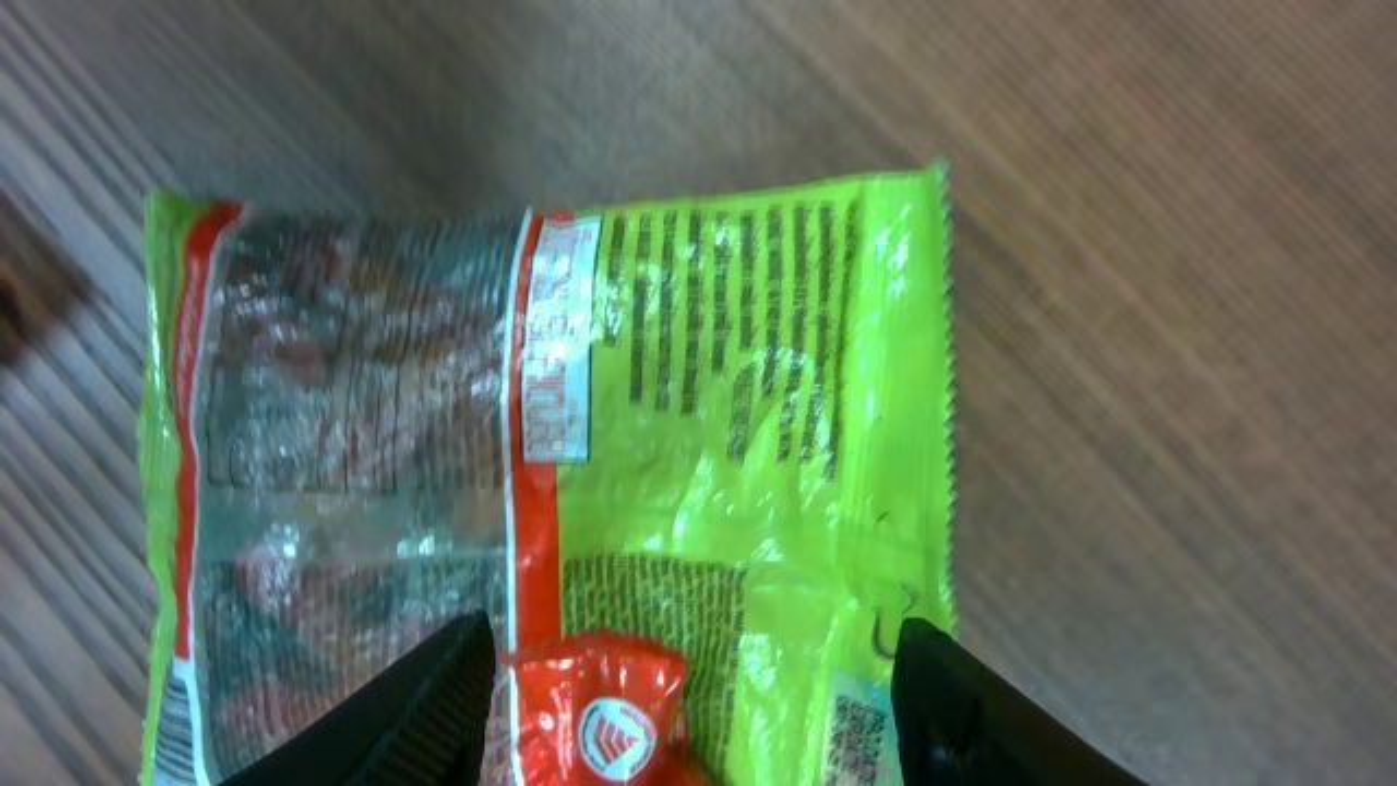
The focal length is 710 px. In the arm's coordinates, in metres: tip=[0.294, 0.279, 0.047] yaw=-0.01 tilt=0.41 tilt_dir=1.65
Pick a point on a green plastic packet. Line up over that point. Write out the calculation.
Green plastic packet: pixel (575, 422)
Where the gripper would land: (699, 575)
Offset right in the picture ≈ -0.022 m
Offset up in the picture ≈ 0.028 m
Picture right, in the arm's axes = (cos(yaw), sin(yaw)) = (cos(-0.01), sin(-0.01)) = (1.000, -0.010)
Picture up, in the arm's axes = (-sin(yaw), cos(yaw)) = (0.010, 1.000)
Move = offset right × picture right + offset up × picture up = -0.022 × (1.000, -0.010) + 0.028 × (0.010, 1.000) = (-0.022, 0.028) m
Goal = tip + move = (0.294, 0.279) + (-0.022, 0.028) = (0.272, 0.307) m
Length of the move = √((-0.022)² + 0.028²) = 0.036 m
Already lined up (within 0.02 m)? 0.036 ≥ 0.02, so no
